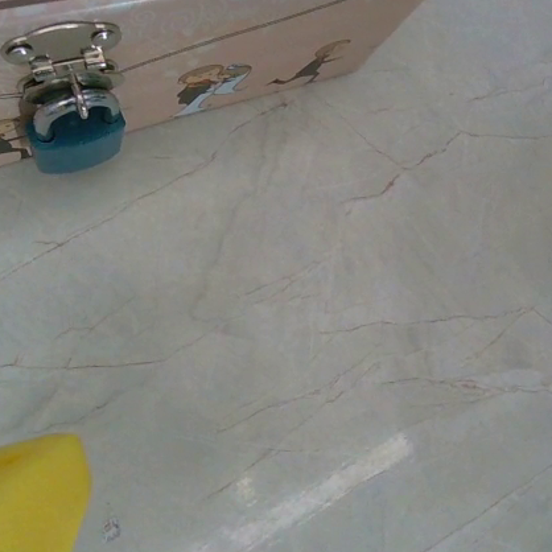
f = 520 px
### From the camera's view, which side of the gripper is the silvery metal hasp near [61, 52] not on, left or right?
right

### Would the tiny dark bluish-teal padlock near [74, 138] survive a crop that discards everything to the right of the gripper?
yes

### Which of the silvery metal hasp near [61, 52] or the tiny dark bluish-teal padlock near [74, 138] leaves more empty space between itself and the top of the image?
the tiny dark bluish-teal padlock

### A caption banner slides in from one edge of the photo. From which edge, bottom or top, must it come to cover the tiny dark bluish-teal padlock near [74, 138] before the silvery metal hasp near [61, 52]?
bottom

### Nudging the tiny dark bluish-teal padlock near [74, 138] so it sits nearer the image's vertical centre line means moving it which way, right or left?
right

